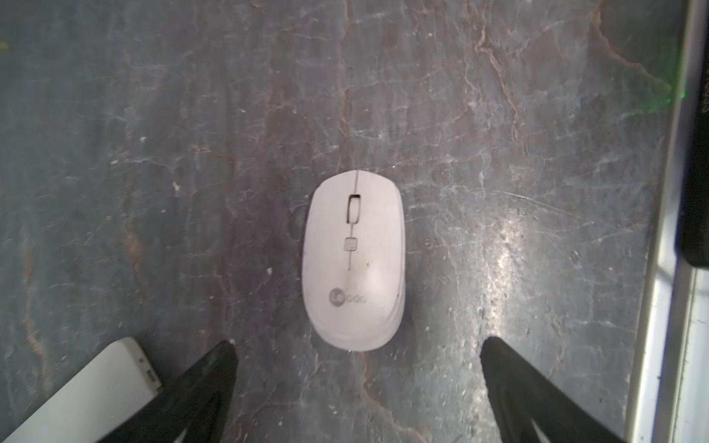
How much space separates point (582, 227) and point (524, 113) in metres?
0.07

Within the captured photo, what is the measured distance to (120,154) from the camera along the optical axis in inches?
7.54

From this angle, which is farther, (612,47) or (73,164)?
(73,164)

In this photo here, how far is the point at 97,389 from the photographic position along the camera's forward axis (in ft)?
0.58

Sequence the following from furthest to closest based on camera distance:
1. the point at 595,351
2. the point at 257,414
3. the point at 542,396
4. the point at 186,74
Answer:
the point at 186,74, the point at 257,414, the point at 595,351, the point at 542,396

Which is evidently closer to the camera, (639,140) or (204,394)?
(204,394)

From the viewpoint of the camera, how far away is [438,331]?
5.84 inches

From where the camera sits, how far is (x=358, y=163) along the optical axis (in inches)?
6.36

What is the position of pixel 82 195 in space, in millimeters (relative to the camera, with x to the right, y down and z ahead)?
(-217, -15, 195)

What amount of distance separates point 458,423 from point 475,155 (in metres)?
0.15

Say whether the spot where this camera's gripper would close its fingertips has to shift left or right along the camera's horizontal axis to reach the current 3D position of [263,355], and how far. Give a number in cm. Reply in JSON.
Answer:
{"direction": "left", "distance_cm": 6.3}

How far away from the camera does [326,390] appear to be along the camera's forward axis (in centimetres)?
15.6

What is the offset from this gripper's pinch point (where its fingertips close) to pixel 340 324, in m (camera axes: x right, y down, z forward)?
(-0.009, 0.003, 0.034)

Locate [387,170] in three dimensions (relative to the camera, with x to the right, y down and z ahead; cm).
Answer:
(1.9, -2.7, 15.8)

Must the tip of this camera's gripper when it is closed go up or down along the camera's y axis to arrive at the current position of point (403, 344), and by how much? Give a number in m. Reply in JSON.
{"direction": "down", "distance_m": 0.024}

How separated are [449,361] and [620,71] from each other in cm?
18.5

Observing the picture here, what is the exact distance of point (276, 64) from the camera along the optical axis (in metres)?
0.17

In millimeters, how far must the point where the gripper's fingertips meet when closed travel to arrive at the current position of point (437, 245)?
81

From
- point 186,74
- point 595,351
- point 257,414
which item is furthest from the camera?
point 186,74

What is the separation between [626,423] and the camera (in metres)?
0.13

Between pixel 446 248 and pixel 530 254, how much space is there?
4.7cm

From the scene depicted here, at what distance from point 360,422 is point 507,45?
23.4 cm

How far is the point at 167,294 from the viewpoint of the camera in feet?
0.58

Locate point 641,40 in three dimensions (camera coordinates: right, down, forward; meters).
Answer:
(0.162, -0.093, 0.141)

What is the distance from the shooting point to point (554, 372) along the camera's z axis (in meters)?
0.14

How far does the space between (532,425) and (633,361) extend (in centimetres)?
11.0
